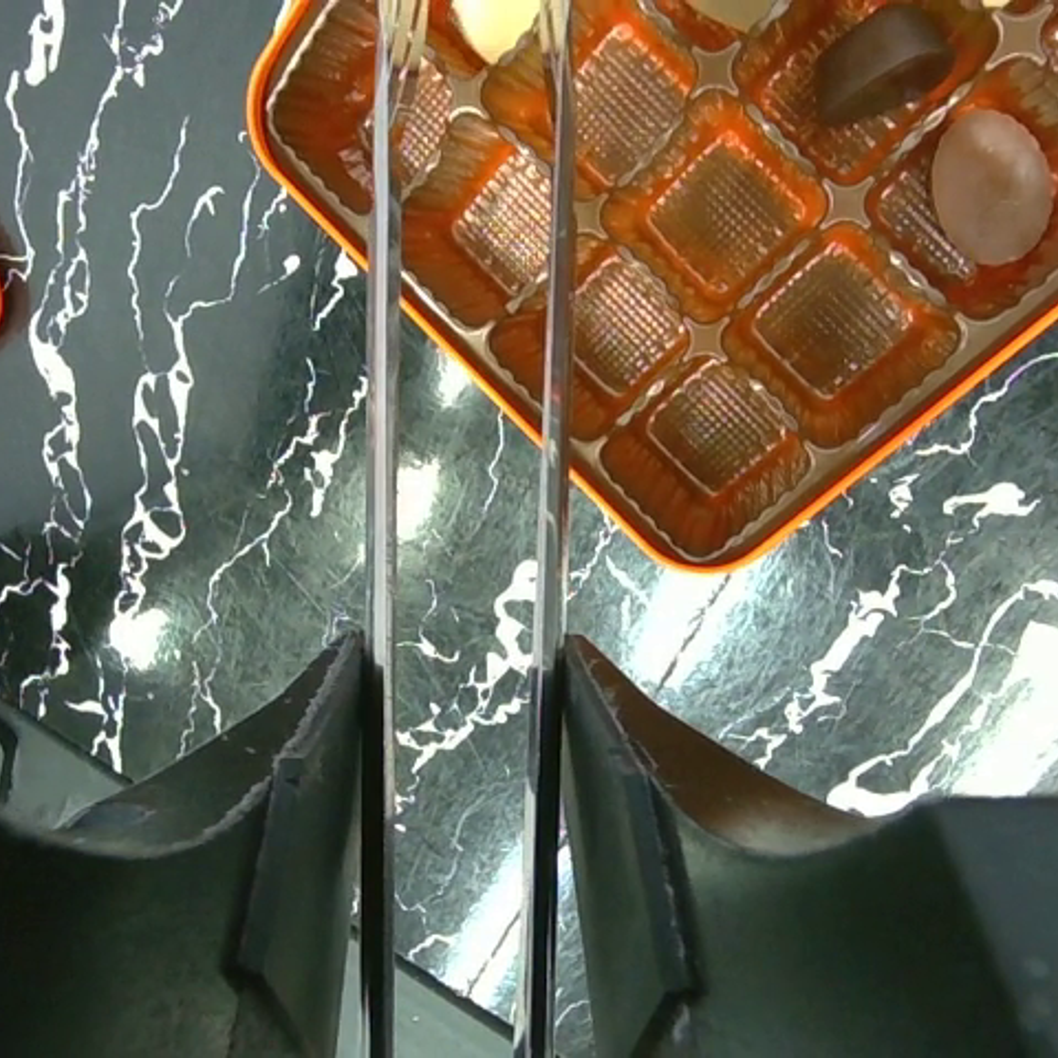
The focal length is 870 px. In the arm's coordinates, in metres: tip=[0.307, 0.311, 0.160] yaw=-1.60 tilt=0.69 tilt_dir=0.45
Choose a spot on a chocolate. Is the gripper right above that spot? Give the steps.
Chocolate: at (995, 186)
Spot straight below the gripper: (626, 483)
Gap right in the picture ≈ 0.091 m
Gap up in the picture ≈ 0.085 m
Picture right, in the arm's axes = (cos(yaw), sin(yaw)) = (cos(-1.60), sin(-1.60)) = (-0.029, -1.000)
Picture up, in the arm's axes = (-sin(yaw), cos(yaw)) = (1.000, -0.029)
Move = gap right × picture right + gap up × picture up = 0.091 × (-0.029, -1.000) + 0.085 × (1.000, -0.029) = (0.082, -0.093) m
Target = tip + move = (0.307, 0.311) + (0.082, -0.093) = (0.389, 0.218) m
Length of the move = √(0.082² + (-0.093)²) = 0.124 m
Lined up (within 0.02 m)? 0.124 ≥ 0.02, so no
